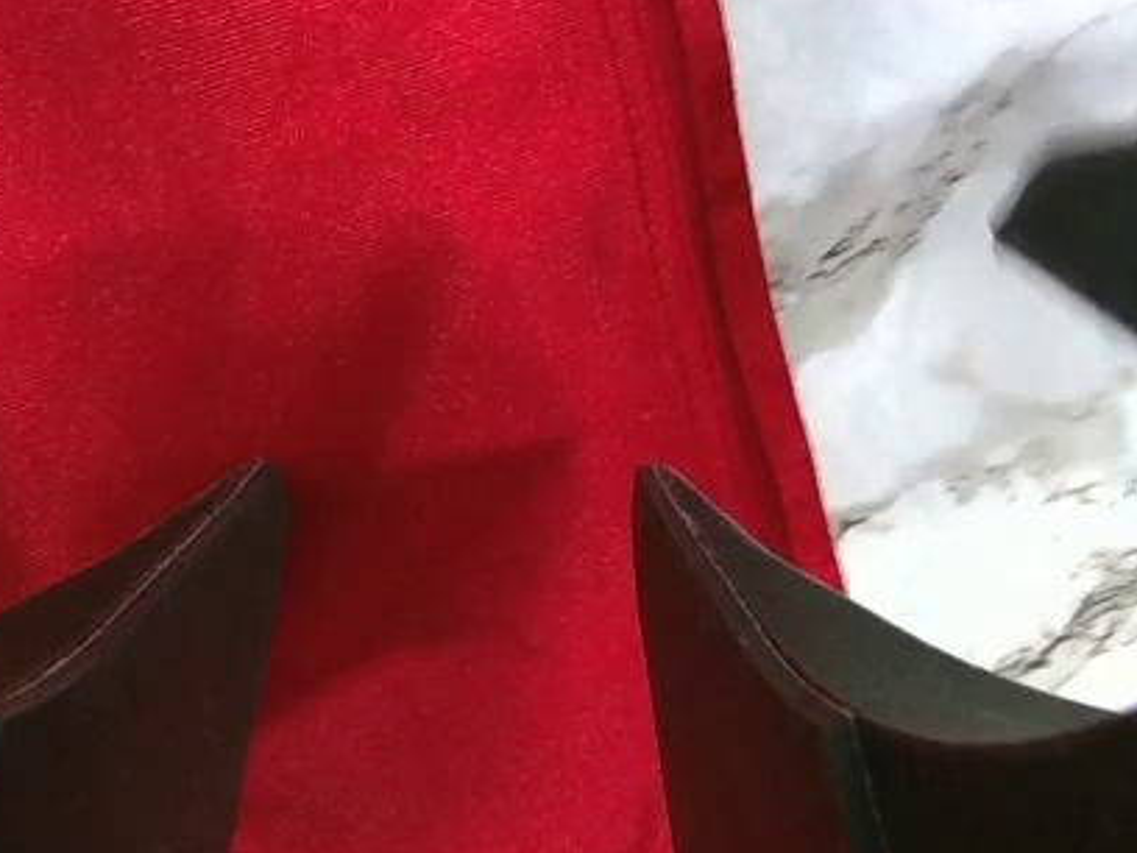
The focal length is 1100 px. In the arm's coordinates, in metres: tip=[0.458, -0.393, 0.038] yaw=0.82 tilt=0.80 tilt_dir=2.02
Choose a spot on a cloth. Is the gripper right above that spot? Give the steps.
Cloth: at (143, 82)
Where the gripper would land: (437, 482)
Error right in the picture ≈ -0.038 m
Error up in the picture ≈ 0.055 m
Picture right, in the arm's axes = (cos(yaw), sin(yaw)) = (cos(0.82), sin(0.82)) = (0.682, 0.731)
Picture up, in the arm's axes = (-sin(yaw), cos(yaw)) = (-0.731, 0.682)
Move = error right · picture right + error up · picture up = -0.038 · (0.682, 0.731) + 0.055 · (-0.731, 0.682) = (-0.066, 0.010) m
Goal = tip + move = (0.458, -0.393) + (-0.066, 0.010) = (0.392, -0.383) m
Length of the move = √((-0.066)² + 0.010²) = 0.067 m
Lined up (within 0.02 m)? 0.067 ≥ 0.02, so no
